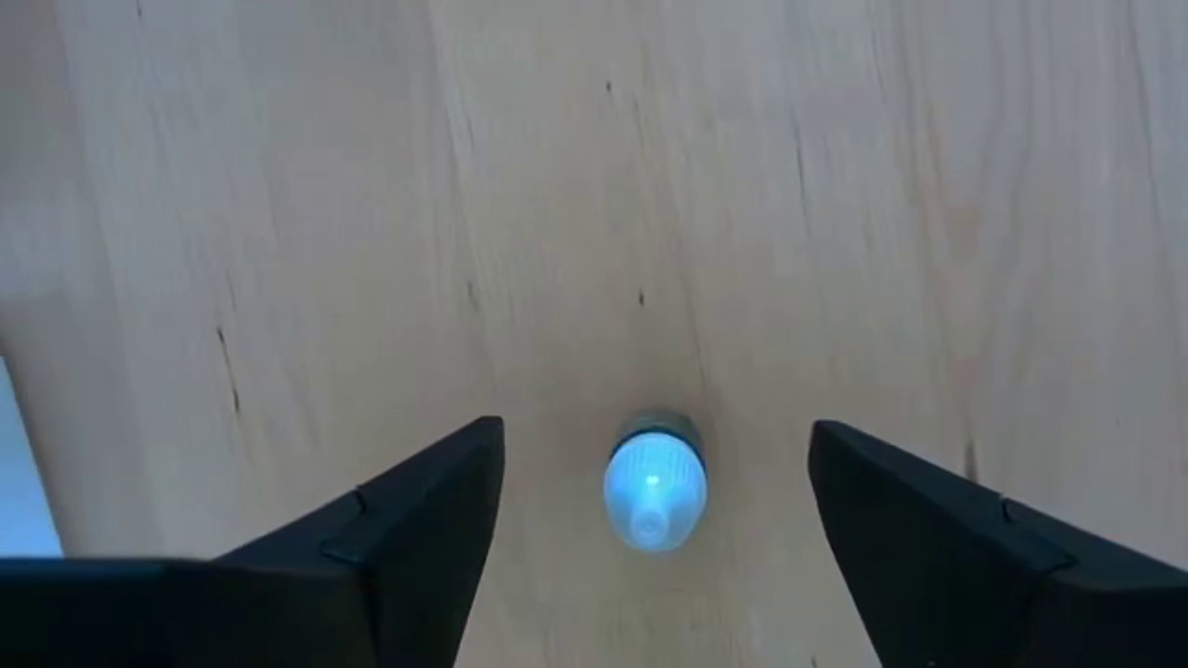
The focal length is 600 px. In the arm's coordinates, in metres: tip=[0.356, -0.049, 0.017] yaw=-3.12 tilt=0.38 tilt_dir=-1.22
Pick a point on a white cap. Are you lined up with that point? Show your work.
White cap: pixel (654, 492)
Spot straight below the gripper: (655, 444)
Offset right in the image ≈ 0.000 m
Offset up in the image ≈ -0.005 m
Image right, in the arm's axes = (cos(yaw), sin(yaw)) = (cos(-3.12), sin(-3.12)) = (-1.000, -0.022)
Image up, in the arm's axes = (-sin(yaw), cos(yaw)) = (0.022, -1.000)
Move = offset right × image right + offset up × image up = 0.000 × (-1.000, -0.022) + (-0.005) × (0.022, -1.000) = (0.000, 0.005) m
Goal = tip + move = (0.356, -0.049) + (0.000, 0.005) = (0.356, -0.044) m
Distance to move = √(0.000² + 0.005²) = 0.005 m
Lined up (within 0.02 m)? 0.005 < 0.02, so yes
